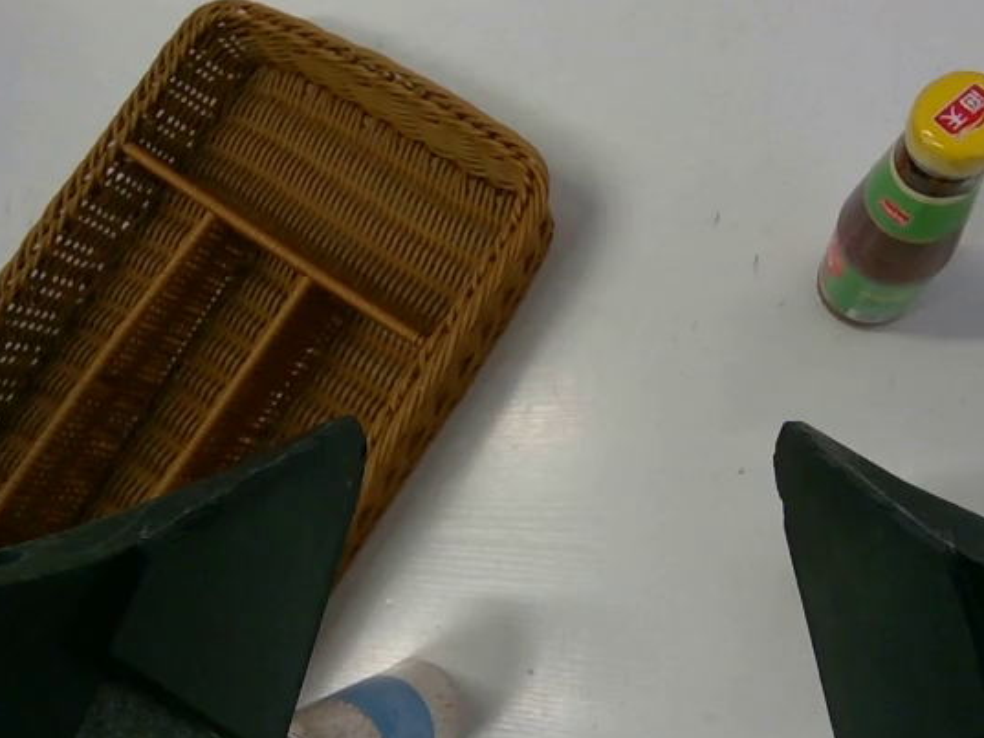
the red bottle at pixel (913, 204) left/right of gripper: right
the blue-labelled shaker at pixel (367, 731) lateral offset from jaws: left 9.0 centimetres
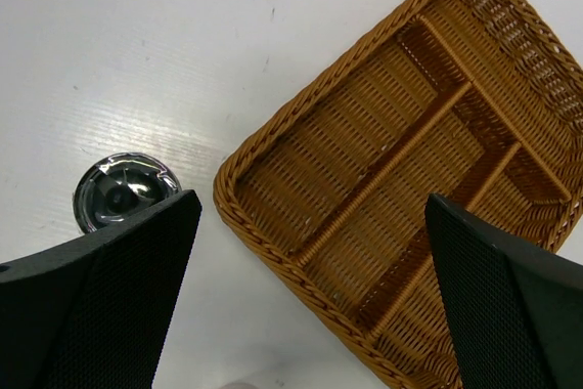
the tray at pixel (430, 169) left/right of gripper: right
